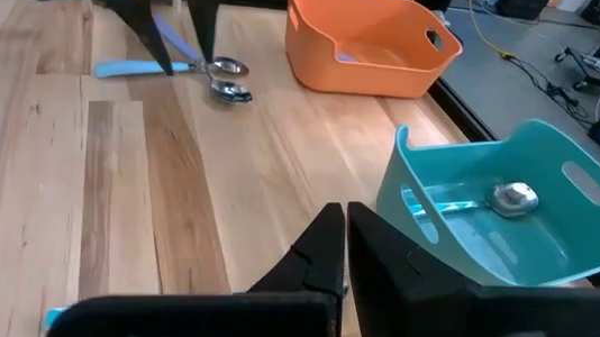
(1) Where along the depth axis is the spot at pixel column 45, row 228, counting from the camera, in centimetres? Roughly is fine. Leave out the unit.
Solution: 24
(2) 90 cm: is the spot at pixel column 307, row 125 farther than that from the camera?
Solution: no
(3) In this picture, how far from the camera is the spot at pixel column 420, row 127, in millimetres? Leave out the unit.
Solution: 433
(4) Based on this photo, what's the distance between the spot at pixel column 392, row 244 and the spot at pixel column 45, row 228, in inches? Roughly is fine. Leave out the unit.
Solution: 10
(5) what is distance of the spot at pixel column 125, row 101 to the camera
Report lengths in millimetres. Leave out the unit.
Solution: 341
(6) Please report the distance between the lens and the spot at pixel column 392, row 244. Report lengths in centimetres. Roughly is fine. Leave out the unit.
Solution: 8
